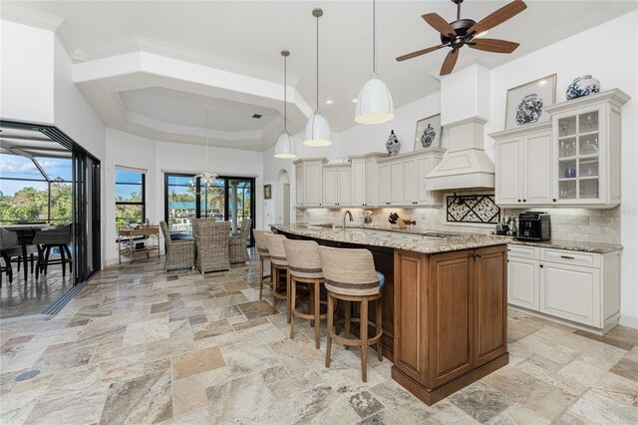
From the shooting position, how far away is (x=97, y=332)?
291 centimetres

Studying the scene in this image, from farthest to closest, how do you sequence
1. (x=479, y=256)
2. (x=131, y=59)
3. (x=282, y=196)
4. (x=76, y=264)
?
(x=282, y=196) → (x=76, y=264) → (x=131, y=59) → (x=479, y=256)

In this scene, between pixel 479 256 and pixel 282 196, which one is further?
pixel 282 196

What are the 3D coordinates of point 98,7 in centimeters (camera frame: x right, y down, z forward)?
(-238, -221, 302)

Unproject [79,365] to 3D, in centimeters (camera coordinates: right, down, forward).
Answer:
(-198, 126, 231)

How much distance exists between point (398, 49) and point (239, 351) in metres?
4.12

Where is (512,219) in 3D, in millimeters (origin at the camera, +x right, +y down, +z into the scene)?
(2695, 104, 3900)

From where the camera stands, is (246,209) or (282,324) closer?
(282,324)

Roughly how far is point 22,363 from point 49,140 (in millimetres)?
3217

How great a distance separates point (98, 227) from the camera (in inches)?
220

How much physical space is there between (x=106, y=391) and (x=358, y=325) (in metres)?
2.08

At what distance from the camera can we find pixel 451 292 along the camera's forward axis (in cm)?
197

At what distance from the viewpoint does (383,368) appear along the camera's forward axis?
2.28 metres

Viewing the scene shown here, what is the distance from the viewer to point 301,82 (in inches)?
189

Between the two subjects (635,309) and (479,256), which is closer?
(479,256)

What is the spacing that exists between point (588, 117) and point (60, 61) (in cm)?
625

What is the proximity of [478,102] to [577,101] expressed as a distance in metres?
1.25

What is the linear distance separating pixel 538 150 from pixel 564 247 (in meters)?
1.23

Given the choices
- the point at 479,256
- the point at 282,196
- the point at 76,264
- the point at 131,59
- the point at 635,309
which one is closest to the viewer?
the point at 479,256

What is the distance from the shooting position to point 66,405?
6.09 feet

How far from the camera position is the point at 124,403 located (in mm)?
1876

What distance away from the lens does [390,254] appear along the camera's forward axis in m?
2.46

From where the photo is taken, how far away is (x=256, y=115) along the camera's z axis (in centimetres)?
656
